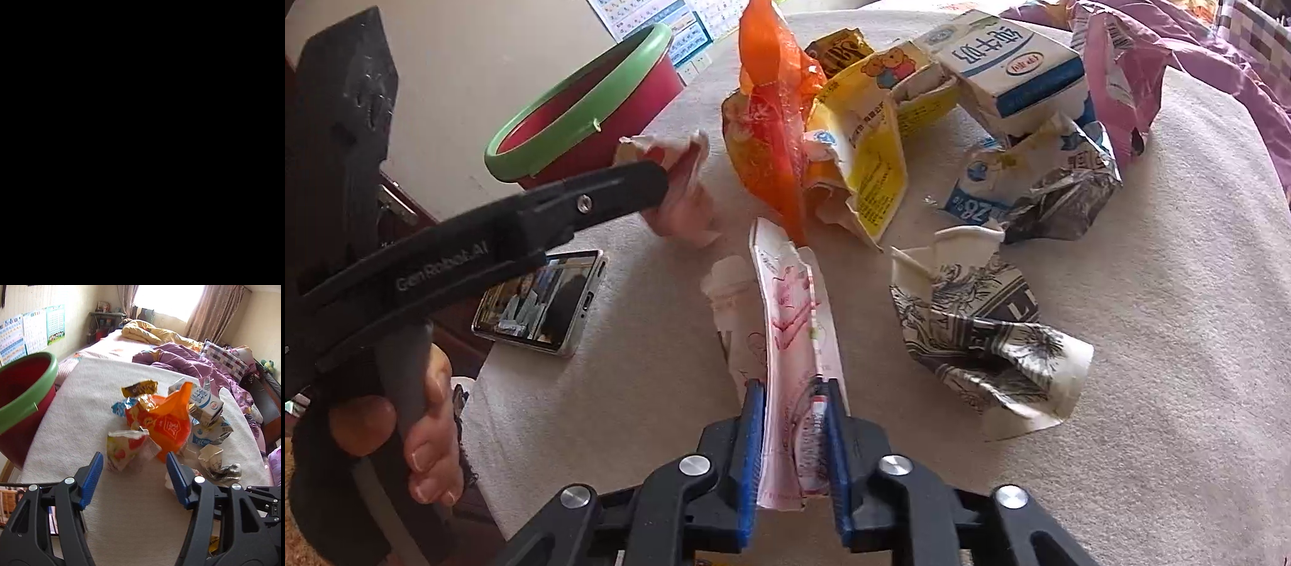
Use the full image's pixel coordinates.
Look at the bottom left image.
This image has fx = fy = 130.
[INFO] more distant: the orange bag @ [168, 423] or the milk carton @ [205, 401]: the milk carton
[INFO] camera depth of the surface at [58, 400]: 222 millimeters
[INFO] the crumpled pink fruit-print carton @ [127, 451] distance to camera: 149 millimeters
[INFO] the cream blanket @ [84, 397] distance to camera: 241 millimeters
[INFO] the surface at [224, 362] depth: 1307 millimeters
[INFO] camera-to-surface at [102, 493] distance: 152 millimeters
